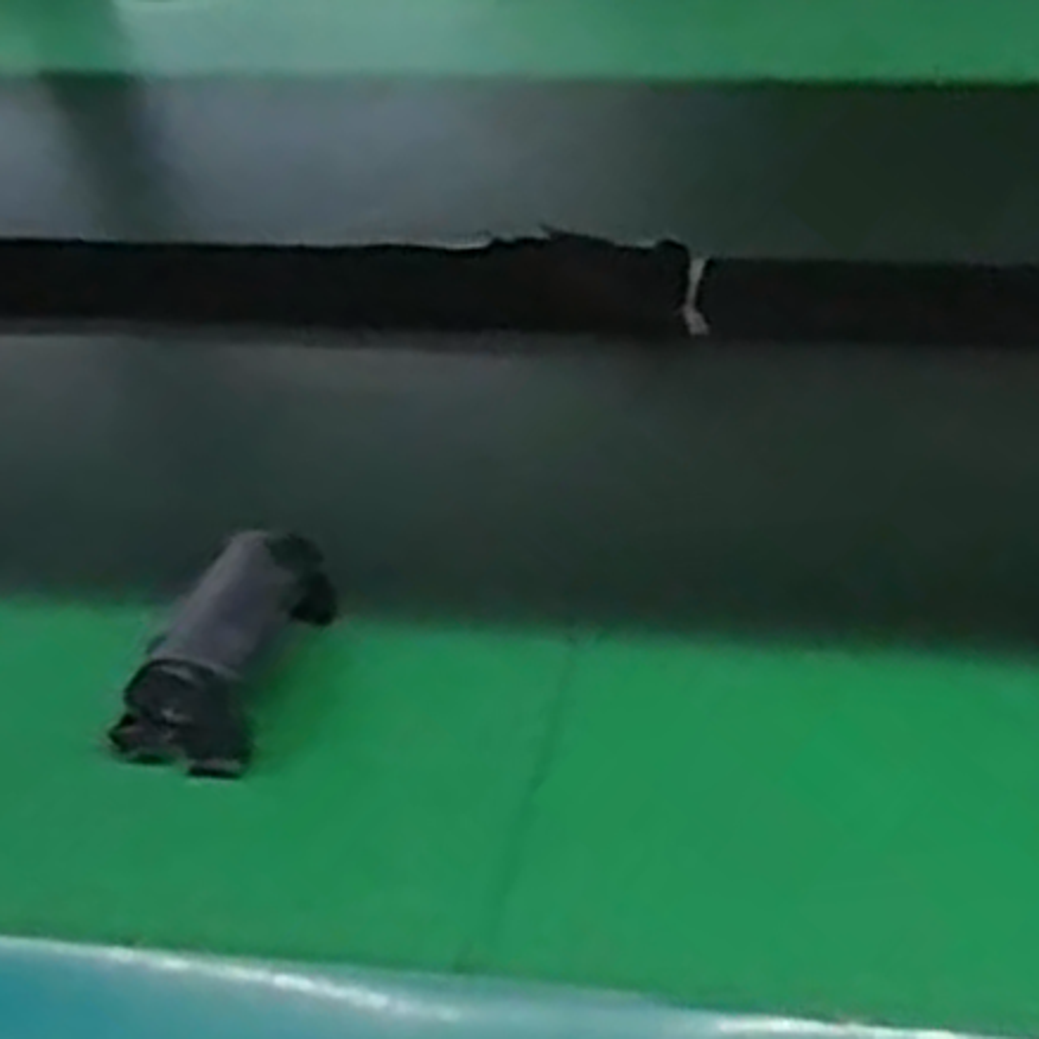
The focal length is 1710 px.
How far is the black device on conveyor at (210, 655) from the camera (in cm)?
52.3
